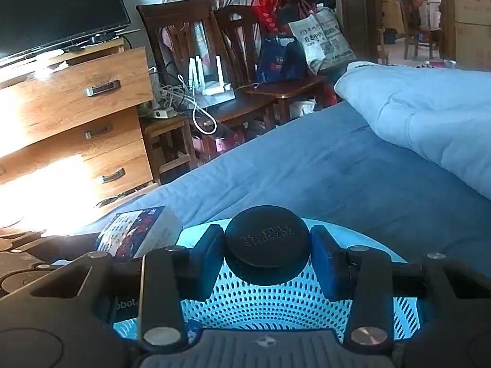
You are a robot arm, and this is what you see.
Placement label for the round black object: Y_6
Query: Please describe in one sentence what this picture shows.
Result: The picture shows a round black lid-like object held in front of a gripper above a turquoise perforated basket on a blue-covered surface, with wooden drawers and chairs in the background.
Query: Estimate the distance between the camera and the black cap @ column 267, row 251. Give it in cm.
Result: 11.7
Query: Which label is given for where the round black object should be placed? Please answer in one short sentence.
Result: The placement label for the round black object is Y_6.
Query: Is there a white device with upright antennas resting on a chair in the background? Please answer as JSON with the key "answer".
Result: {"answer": "yes"}
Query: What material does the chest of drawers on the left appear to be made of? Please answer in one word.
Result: Wood
